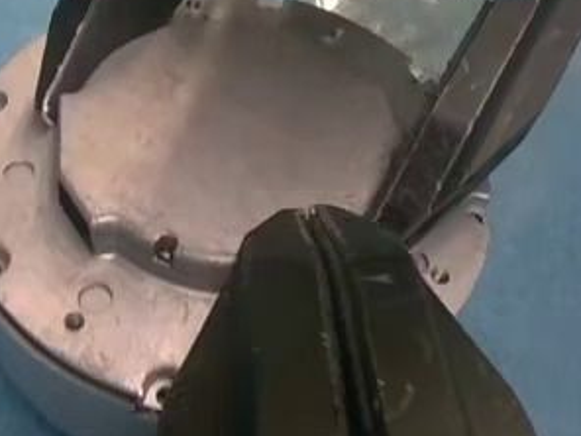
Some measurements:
[request] What's the depth to the spot at (462, 152)?
[reply] roughly 11.5 cm
[request] I want to know how far the spot at (552, 289) is from the camera.
[reply] roughly 18.6 cm
[request] Which is closer to the camera if you compare the spot at (407, 213) and the spot at (299, 234)?
[reply] the spot at (299, 234)
[request] Depth estimate for the spot at (307, 277), please.
[reply] roughly 7.7 cm
[request] What is the depth value of the spot at (285, 303)?
[reply] roughly 7.3 cm
[request] Measure how far the spot at (552, 289) and the spot at (299, 234) are from each other.
[reply] roughly 11.8 cm
